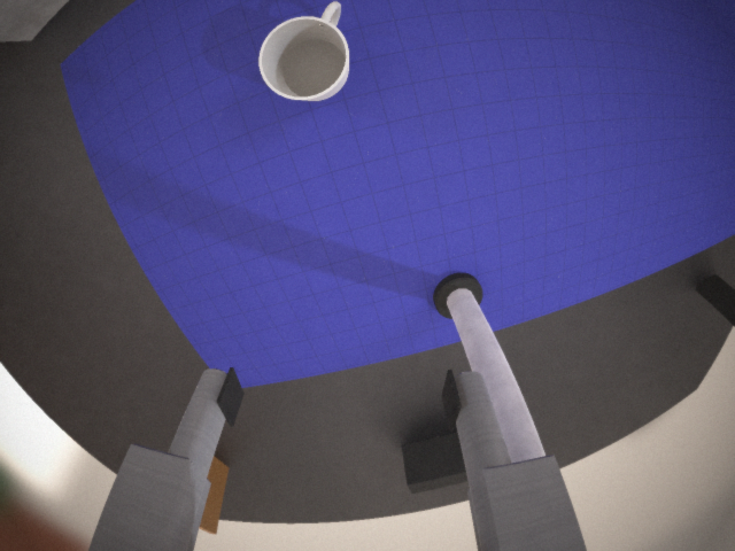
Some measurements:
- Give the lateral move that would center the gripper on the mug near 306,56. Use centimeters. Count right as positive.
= -6.9
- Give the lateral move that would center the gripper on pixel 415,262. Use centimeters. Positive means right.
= 9.1
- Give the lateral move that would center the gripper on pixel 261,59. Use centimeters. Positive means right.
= -9.6
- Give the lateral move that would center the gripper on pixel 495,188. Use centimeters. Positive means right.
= 21.3
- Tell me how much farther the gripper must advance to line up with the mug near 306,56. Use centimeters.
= 37.0
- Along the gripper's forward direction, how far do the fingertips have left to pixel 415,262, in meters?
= 0.384
